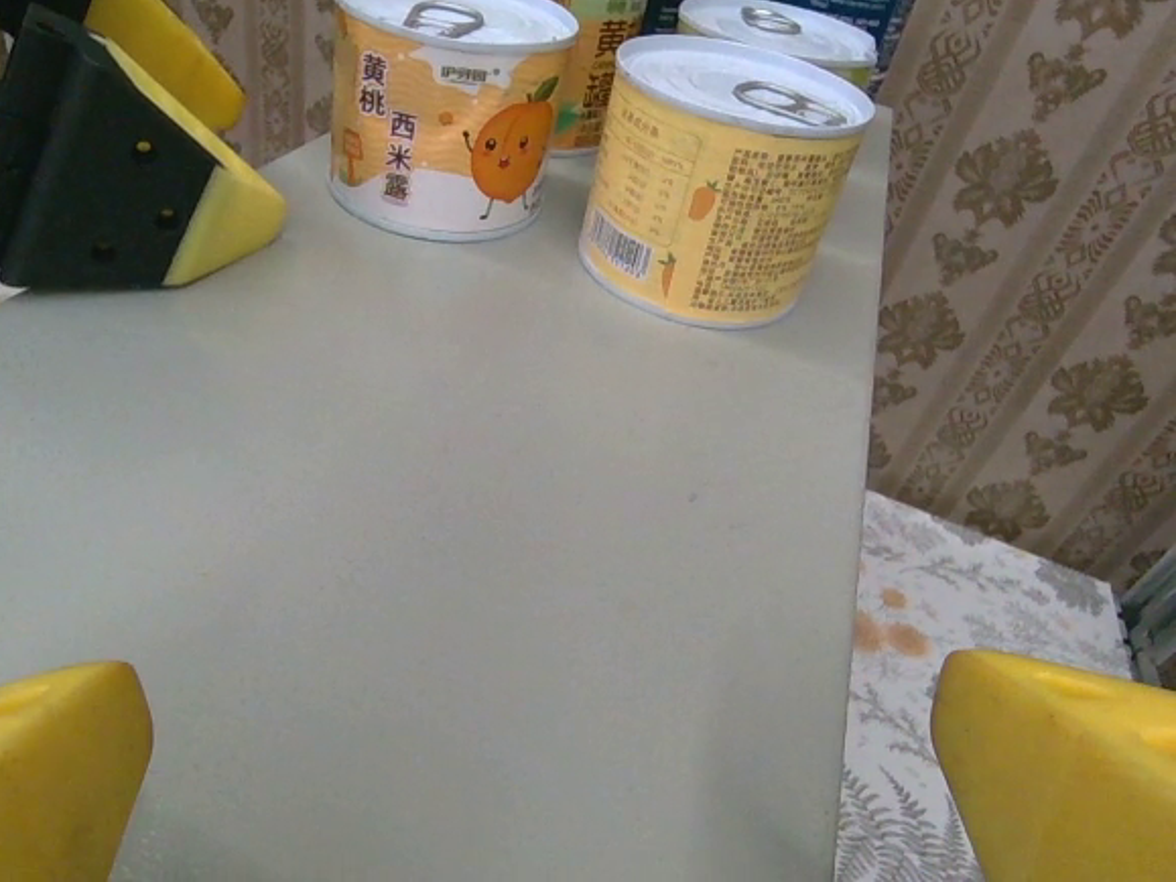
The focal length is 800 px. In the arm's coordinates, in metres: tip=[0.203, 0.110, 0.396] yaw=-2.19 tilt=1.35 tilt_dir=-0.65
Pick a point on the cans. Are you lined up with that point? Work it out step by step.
Cans: at (720, 181)
Going straight down, the gripper lands at: (502, 834)
Gap right in the image ≈ 0.049 m
Gap up in the image ≈ 0.147 m
Image right, in the arm's axes = (cos(yaw), sin(yaw)) = (cos(-2.19), sin(-2.19)) = (-0.580, -0.814)
Image up, in the arm's axes = (-sin(yaw), cos(yaw)) = (0.814, -0.580)
Move = gap right × image right + gap up × image up = 0.049 × (-0.580, -0.814) + 0.147 × (0.814, -0.580) = (0.091, -0.125) m
Target = tip + move = (0.203, 0.110) + (0.091, -0.125) = (0.294, -0.015) m
Length of the move = √(0.091² + (-0.125)²) = 0.155 m
Lined up (within 0.02 m)? 0.155 ≥ 0.02, so no
